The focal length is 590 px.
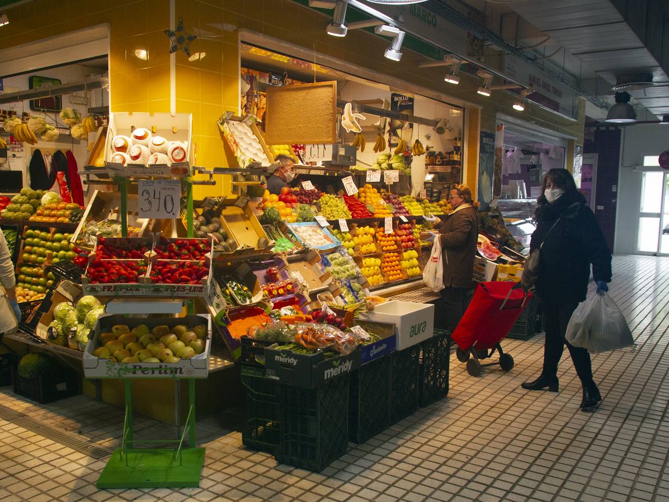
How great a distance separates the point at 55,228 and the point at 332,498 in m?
4.27

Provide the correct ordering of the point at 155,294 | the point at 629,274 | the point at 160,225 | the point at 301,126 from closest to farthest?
the point at 155,294 → the point at 160,225 → the point at 301,126 → the point at 629,274

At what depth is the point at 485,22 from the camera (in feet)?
32.5

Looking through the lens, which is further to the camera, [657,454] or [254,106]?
[254,106]

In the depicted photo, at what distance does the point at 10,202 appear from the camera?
22.5ft

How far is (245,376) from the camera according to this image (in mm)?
3972

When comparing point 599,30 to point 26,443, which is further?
point 599,30

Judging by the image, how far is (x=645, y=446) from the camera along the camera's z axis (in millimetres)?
4429

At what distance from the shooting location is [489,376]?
6078 millimetres

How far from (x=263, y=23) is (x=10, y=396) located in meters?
4.16

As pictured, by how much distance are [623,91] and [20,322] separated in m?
10.9

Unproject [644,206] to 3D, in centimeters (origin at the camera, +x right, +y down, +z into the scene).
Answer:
(988, -143, 1964)

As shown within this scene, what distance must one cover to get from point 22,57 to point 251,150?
11.1ft

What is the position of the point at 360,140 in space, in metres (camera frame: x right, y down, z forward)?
(0.42, -1.77, 9.57)

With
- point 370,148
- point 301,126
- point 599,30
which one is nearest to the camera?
point 301,126

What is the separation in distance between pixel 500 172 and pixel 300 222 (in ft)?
20.7

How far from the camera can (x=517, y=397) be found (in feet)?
17.8

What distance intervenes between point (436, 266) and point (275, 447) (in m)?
3.60

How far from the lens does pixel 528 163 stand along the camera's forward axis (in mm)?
16907

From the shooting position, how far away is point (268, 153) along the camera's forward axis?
534 centimetres

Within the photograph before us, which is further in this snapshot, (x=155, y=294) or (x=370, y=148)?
(x=370, y=148)

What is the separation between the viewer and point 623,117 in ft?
37.7

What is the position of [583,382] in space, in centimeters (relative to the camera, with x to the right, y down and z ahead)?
(211, 112, 520)
